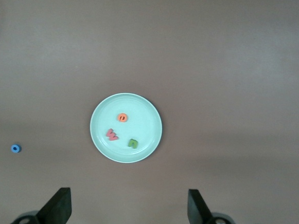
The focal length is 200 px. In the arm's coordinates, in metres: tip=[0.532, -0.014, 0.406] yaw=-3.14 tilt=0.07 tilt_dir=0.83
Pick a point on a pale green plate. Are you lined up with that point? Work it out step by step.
Pale green plate: at (102, 140)
Where the gripper would land: (145, 118)
Error right in the image ≈ -0.125 m
Error up in the image ≈ -0.062 m
Image right, in the arm's axes = (cos(yaw), sin(yaw)) = (cos(-3.14), sin(-3.14)) = (-1.000, -0.002)
Image up, in the arm's axes = (-sin(yaw), cos(yaw)) = (0.002, -1.000)
Move = error right × image right + error up × image up = -0.125 × (-1.000, -0.002) + (-0.062) × (0.002, -1.000) = (0.125, 0.062) m
Target = tip + move = (0.532, -0.014) + (0.125, 0.062) = (0.657, 0.048) m
Distance to move = √(0.125² + 0.062²) = 0.140 m
Lined up (within 0.02 m)? 0.140 ≥ 0.02, so no
